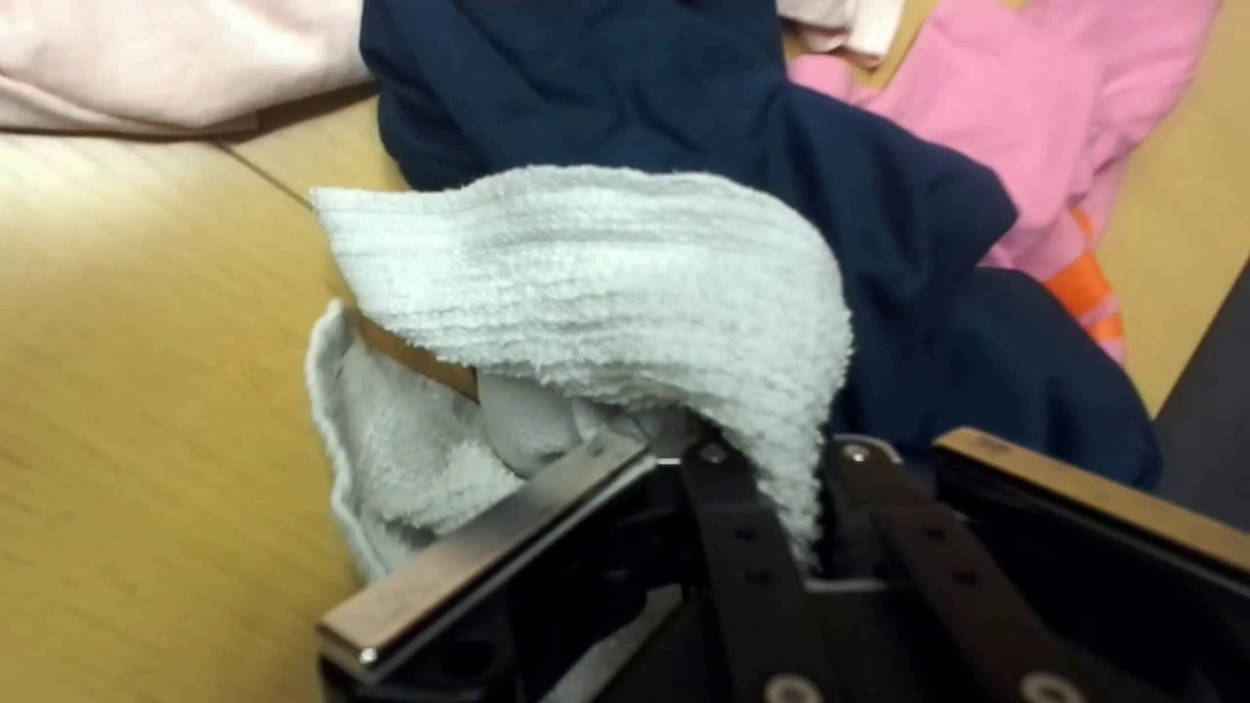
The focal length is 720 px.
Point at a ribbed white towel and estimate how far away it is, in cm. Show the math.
Position in the image: (627, 286)
Edges: (551, 389), (662, 175)
Size in pixels = sqrt((662 - 551)^2 + (389 - 175)^2) = 241 px
True size: about 4.8 cm
Depth = focal length * true size / size in pixels = 720 * 4.8 / 241 = 14.3 cm
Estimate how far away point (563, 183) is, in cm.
14.2
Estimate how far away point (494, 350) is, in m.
0.147
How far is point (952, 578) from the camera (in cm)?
9.3
